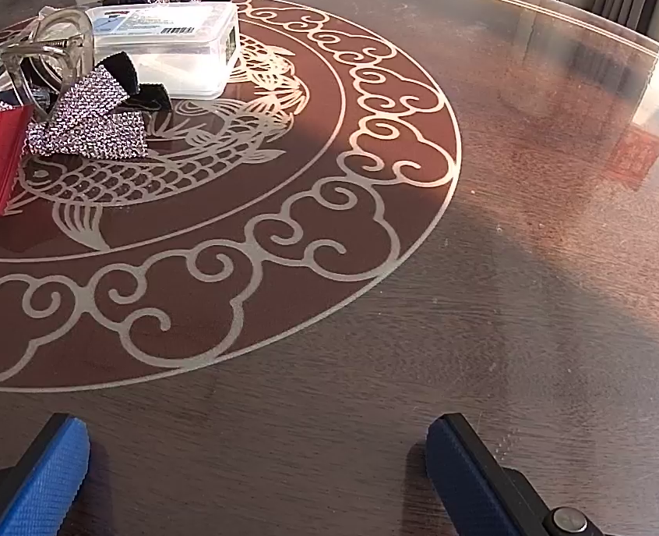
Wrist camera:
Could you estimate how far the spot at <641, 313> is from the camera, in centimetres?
16.4
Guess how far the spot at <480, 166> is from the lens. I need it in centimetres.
20.7
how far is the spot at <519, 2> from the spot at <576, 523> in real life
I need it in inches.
19.3
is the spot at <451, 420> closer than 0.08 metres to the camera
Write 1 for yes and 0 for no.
0
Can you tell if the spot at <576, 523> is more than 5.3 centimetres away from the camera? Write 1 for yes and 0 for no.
1
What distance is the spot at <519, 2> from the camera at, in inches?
16.3
